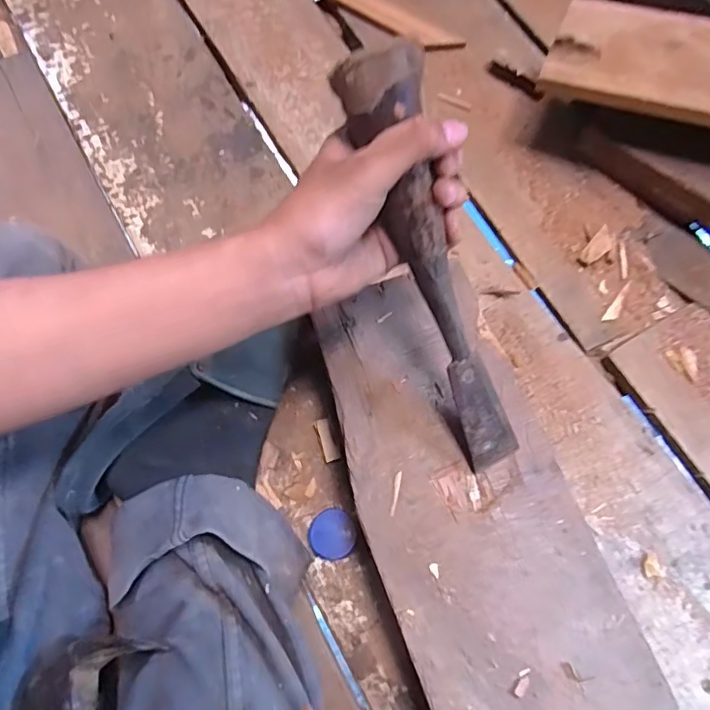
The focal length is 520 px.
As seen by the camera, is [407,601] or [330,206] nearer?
[330,206]

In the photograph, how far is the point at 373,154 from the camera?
0.259 metres

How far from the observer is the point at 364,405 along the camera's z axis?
1.229 ft

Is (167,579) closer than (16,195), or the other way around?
(167,579)

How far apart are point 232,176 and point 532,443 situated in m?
0.396

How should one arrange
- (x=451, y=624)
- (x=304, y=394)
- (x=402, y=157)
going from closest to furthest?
(x=402, y=157)
(x=451, y=624)
(x=304, y=394)

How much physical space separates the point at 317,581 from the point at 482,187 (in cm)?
41.4

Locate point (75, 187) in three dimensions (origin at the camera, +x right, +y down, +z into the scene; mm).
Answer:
(-297, -179, 550)

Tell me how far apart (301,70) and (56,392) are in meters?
0.477

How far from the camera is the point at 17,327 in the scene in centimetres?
24.7

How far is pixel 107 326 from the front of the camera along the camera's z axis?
0.840 ft

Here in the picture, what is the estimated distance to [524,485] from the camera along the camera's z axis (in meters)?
0.357

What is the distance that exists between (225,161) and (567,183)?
363 mm

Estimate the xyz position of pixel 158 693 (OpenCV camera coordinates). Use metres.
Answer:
(-0.122, 0.210, 0.321)

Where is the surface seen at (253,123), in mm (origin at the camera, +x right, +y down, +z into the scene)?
(-112, -255, 571)

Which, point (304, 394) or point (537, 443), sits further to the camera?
point (304, 394)

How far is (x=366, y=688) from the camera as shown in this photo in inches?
15.65

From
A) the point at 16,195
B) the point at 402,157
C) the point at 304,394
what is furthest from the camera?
the point at 16,195

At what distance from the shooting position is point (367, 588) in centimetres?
41.7

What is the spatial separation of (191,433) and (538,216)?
0.401m

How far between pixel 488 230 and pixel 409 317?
0.190 meters

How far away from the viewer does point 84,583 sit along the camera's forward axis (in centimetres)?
36.9

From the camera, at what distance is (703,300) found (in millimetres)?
501
